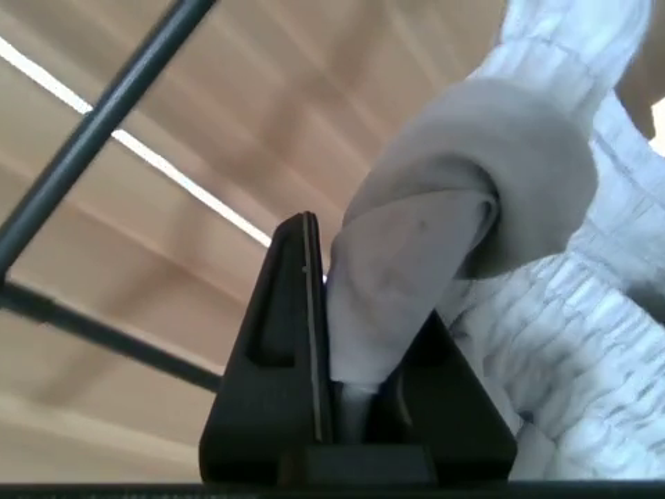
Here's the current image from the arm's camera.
foreground pick, pixel [112, 318] vs pixel [214, 352] = pixel [112, 318]
lens-to-pixel [45, 153] distance (m) = 0.456
range to pixel [189, 372] (m) = 0.427
closest between pixel [82, 474] and pixel [39, 304] = pixel [39, 304]
camera depth of pixel [394, 71] (m) = 0.653
